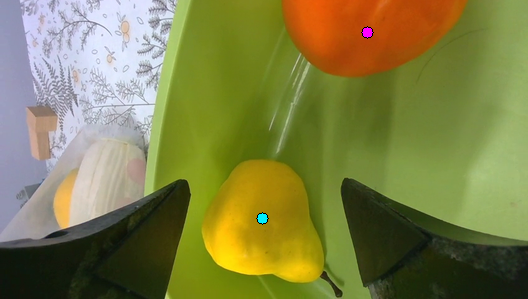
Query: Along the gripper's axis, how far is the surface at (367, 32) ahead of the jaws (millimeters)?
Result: roughly 22 mm
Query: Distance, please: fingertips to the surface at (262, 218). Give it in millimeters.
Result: roughly 19 mm
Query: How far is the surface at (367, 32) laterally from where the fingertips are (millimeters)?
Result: 41 mm to the right
